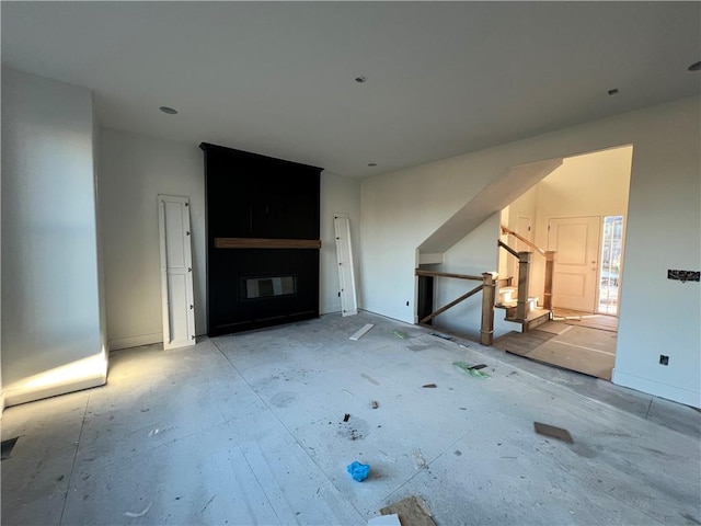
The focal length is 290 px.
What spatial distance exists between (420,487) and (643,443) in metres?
1.74

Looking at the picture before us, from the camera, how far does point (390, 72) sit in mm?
2238

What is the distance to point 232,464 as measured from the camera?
179 cm

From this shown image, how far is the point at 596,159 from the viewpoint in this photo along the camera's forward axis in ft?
19.9

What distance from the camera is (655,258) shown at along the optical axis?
2.70 m

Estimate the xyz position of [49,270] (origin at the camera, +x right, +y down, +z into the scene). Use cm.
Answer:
(-258, 6, 245)

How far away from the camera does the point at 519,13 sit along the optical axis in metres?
1.64

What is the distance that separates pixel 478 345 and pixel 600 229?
4495 mm

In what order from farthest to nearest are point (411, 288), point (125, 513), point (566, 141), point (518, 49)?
point (411, 288)
point (566, 141)
point (518, 49)
point (125, 513)

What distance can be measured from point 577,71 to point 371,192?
3826mm

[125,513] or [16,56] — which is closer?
[125,513]

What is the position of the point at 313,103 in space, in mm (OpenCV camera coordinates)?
(-353, -1534, 2746)

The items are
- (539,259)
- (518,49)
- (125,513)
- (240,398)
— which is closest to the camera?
(125,513)

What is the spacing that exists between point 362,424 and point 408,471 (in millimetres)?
514

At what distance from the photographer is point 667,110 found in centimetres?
259

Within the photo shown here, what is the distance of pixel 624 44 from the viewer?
1.87 metres

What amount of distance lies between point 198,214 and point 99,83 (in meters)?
1.84

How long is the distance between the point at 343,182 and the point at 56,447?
5.09m

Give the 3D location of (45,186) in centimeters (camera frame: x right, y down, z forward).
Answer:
(-258, -64, 241)

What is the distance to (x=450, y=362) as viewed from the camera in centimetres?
338

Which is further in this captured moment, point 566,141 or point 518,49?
point 566,141

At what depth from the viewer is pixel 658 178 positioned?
266 centimetres

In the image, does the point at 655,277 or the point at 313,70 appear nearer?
the point at 313,70
